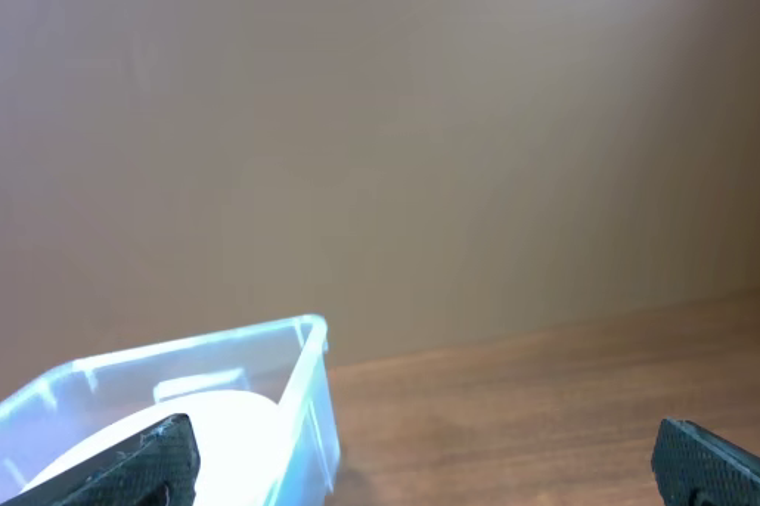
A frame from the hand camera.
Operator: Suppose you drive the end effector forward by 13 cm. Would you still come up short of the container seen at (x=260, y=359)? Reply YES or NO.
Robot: YES
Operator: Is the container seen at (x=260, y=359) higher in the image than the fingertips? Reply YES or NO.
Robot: YES
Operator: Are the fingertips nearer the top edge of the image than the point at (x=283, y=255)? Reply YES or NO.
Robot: NO
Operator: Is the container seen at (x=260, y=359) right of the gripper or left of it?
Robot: left
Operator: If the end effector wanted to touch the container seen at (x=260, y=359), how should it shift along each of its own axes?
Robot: 17.5 cm left, then 20.5 cm down, then 31.0 cm forward
